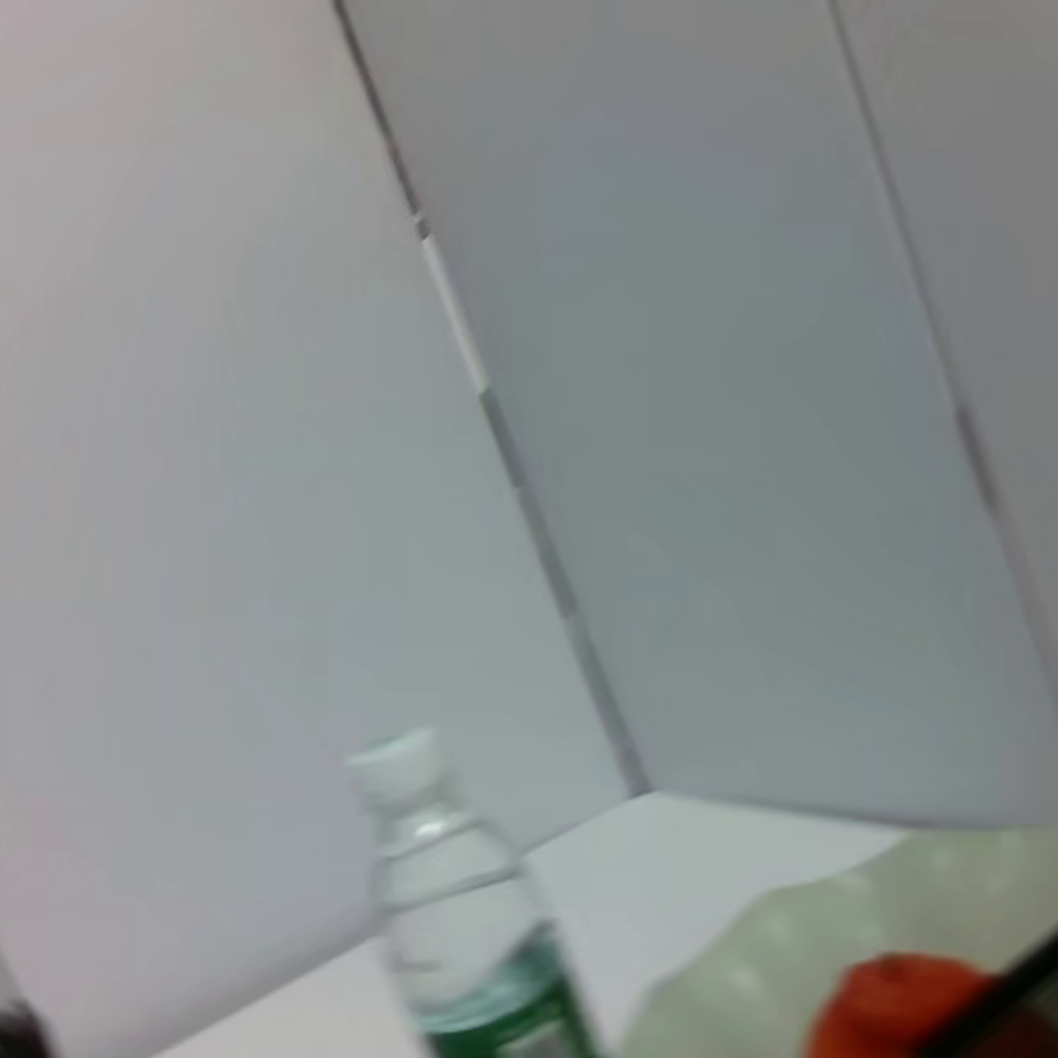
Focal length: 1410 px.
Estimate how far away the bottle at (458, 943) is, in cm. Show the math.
Real size ≈ 5.6 cm
Opposite edges: (392, 968), (544, 912)
Size in pixels = √((544 − 392)² + (968 − 912)²) = 162 px
Depth = focal length × real size ÷ size in pixels = 1410 × 5.6 ÷ 162 = 48.7 cm
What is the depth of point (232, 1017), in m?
0.84
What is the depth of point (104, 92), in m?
0.85
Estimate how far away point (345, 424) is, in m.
0.91
